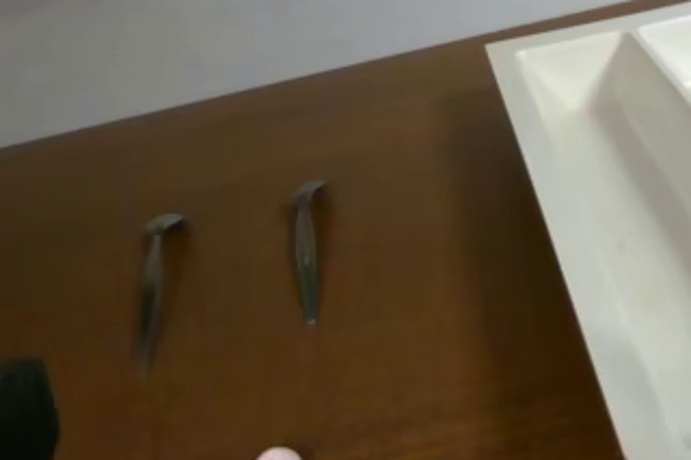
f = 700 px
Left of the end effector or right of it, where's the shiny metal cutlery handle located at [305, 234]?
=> left
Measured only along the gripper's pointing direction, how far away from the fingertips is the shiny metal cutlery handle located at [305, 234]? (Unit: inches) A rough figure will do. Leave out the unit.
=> 11
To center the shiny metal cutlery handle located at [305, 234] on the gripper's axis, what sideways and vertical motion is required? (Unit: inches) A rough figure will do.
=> 2 left and 6 down
